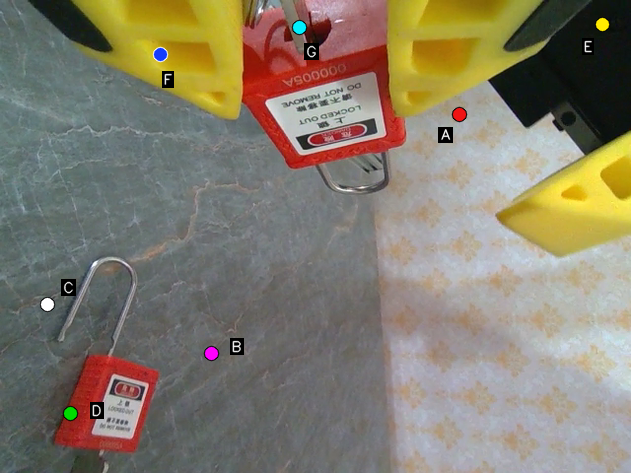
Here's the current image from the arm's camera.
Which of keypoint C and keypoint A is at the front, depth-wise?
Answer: Keypoint C
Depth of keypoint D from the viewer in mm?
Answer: 199 millimetres
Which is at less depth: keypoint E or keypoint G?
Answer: Keypoint G
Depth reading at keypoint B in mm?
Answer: 307 millimetres
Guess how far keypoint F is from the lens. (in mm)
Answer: 71 millimetres
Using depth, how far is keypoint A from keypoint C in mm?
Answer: 768 millimetres
